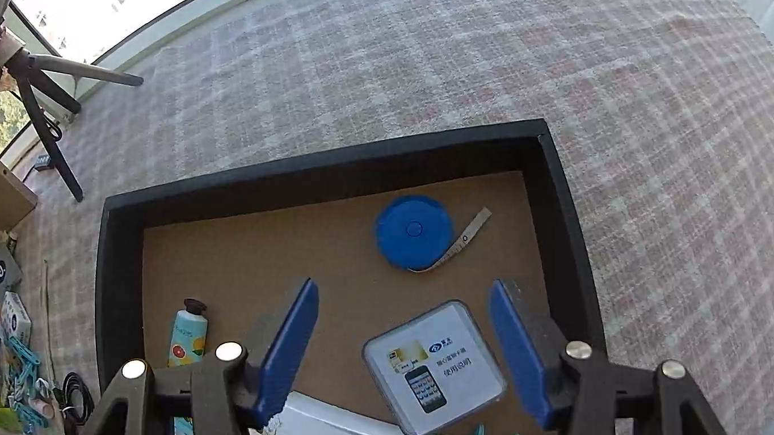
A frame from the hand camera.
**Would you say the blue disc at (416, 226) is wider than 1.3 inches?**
yes

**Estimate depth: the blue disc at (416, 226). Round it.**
22 centimeters

